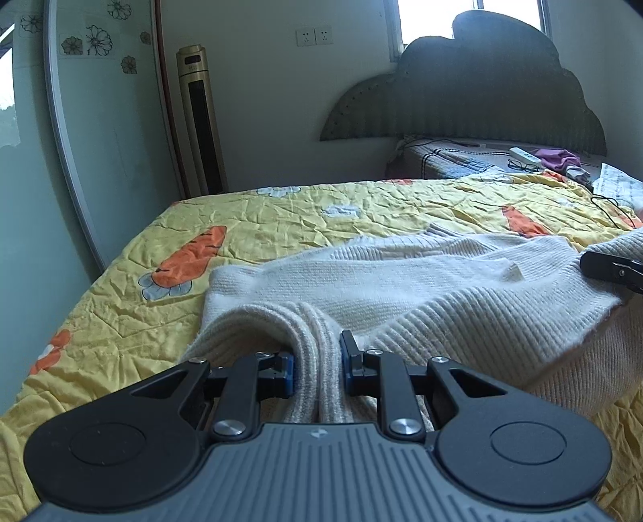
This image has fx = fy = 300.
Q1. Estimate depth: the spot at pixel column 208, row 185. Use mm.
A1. Estimated at 1297 millimeters.

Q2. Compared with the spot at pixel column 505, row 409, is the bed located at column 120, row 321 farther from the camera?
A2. yes

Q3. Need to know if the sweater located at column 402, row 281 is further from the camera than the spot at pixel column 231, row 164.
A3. no

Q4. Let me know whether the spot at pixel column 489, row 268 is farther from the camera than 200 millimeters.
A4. yes

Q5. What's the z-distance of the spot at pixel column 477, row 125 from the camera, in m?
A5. Around 1.364 meters.

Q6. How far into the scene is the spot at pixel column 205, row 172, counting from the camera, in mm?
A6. Approximately 1266 millimeters.

